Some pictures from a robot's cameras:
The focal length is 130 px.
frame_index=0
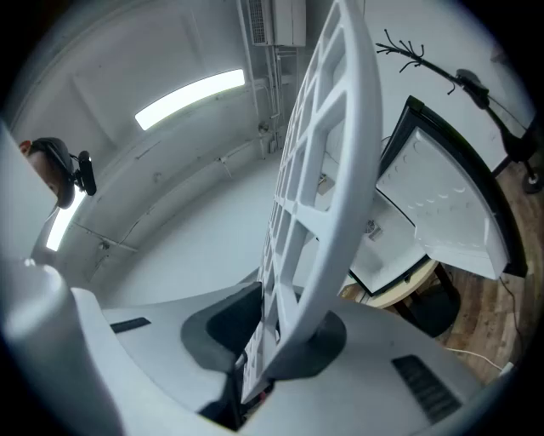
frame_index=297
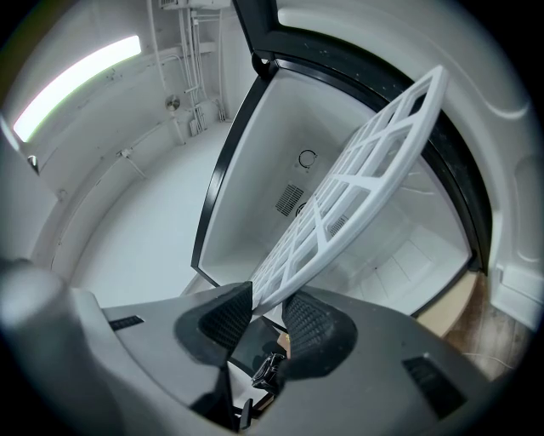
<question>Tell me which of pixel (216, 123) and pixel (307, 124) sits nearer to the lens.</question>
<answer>pixel (307, 124)</answer>
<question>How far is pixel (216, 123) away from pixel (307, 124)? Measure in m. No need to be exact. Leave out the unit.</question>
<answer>2.5</answer>
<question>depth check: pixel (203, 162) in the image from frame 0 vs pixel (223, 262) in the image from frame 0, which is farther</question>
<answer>pixel (203, 162) in the image from frame 0</answer>
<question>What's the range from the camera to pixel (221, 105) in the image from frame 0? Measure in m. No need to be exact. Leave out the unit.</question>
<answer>1.5</answer>
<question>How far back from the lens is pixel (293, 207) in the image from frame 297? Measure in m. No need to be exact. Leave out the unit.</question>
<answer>0.4</answer>
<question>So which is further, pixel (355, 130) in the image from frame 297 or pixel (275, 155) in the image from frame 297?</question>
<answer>pixel (275, 155) in the image from frame 297</answer>
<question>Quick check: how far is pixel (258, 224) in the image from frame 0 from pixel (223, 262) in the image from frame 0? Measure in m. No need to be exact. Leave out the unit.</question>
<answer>0.7</answer>
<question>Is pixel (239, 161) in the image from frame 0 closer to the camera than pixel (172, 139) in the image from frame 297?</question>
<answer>No</answer>
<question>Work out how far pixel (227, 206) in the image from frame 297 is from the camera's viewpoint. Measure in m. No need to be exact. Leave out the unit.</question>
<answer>0.2</answer>
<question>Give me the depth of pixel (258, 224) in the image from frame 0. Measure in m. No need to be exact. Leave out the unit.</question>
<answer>1.8</answer>
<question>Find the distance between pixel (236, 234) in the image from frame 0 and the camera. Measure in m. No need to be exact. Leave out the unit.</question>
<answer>1.7</answer>
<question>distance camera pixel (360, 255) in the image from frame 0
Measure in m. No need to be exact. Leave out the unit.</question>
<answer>0.7</answer>
